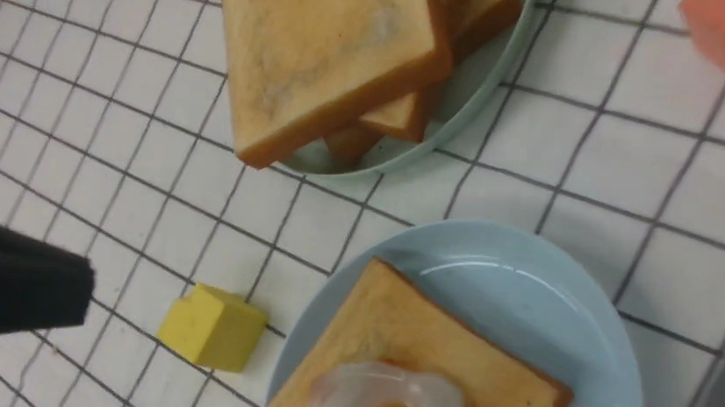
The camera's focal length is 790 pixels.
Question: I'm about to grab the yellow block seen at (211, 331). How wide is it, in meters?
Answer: 0.047 m.

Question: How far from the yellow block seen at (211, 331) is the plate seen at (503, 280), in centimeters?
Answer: 15.3 cm.

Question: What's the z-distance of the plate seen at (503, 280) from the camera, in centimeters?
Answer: 35.9 cm.

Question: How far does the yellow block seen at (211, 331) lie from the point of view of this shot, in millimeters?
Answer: 405 mm.

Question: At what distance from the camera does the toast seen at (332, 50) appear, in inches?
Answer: 14.5 in.

